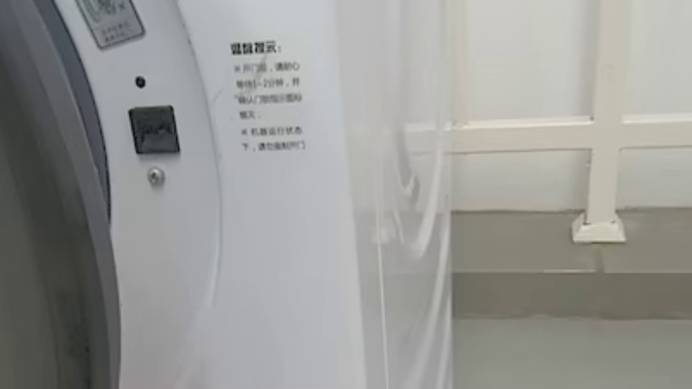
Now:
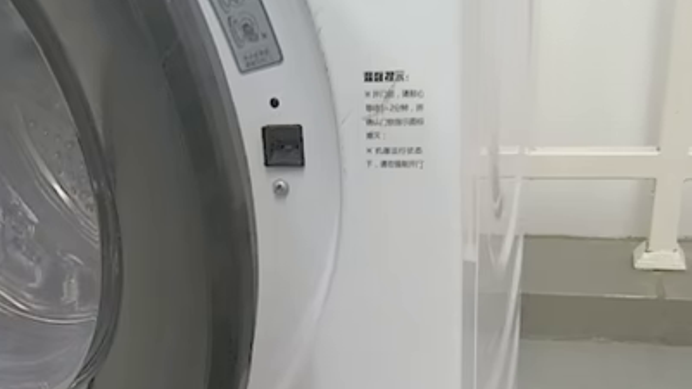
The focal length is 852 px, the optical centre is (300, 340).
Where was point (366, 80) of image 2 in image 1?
[234, 53]
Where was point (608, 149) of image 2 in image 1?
[541, 120]
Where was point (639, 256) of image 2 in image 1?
[577, 229]
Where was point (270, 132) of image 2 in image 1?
[138, 115]
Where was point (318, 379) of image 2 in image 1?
[213, 383]
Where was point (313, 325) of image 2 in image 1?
[203, 325]
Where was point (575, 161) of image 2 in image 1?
[509, 134]
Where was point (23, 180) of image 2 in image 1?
out of view
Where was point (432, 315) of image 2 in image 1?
[329, 309]
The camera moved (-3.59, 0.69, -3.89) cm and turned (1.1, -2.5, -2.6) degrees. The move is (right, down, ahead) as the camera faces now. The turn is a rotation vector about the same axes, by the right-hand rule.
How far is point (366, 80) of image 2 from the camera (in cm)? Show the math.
Match in image 1: (234, 53)
Lens distortion: small
With the camera's turn undone = (234, 53) rotated by (-1.1, 2.5, 2.6) degrees = (284, 70)
Shift in x = 284 - 366 = -82 px
Pixels from centre = 284 - 300 = -16 px
Depth = (focal length · move right - pixels from centre · move ahead) / shift = (852 · (-3.59) - (-16) · (-3.89)) / (-82) = (-3058.68 - 62.24) / (-82) = -3120.92 / (-82) = 38.1 cm
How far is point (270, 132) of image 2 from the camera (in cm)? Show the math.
Match in image 1: (138, 115)
Lens distortion: small
With the camera's turn undone = (138, 115) rotated by (-1.1, 2.5, 2.6) degrees = (187, 128)
Shift in x = 187 - 270 = -83 px
Pixels from centre = 187 - 300 = -113 px
Depth = (focal length · move right - pixels from centre · move ahead) / shift = (852 · (-3.59) - (-113) · (-3.89)) / (-83) = (-3058.68 - 439.57) / (-83) = -3498.25 / (-83) = 42.1 cm
